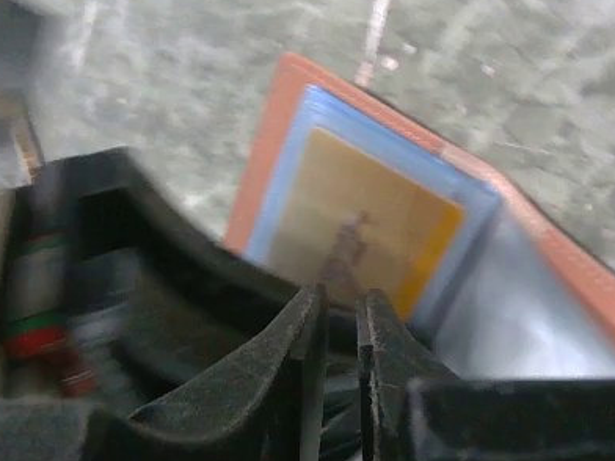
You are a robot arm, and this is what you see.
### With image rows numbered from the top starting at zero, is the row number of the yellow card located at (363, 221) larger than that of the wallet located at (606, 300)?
No

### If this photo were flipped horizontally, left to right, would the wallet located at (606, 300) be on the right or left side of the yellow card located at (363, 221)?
Left

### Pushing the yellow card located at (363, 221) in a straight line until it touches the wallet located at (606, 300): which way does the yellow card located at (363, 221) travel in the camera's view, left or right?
Right

